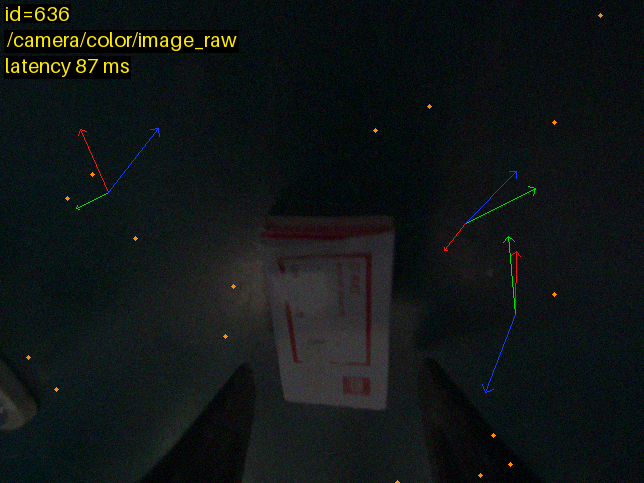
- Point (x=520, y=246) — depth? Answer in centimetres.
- 7.7cm
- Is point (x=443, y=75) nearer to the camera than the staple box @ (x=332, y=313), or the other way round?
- point (x=443, y=75)
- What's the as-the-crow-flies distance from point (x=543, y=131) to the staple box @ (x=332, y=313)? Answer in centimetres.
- 7.1cm
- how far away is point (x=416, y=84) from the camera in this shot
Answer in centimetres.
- 6.2cm
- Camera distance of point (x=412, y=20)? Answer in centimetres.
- 5.6cm
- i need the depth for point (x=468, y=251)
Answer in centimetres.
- 8.0cm
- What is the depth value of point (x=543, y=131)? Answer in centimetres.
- 6.3cm
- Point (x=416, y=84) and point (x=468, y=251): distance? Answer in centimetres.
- 4.7cm
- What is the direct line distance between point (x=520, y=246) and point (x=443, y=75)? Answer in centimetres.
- 5.1cm
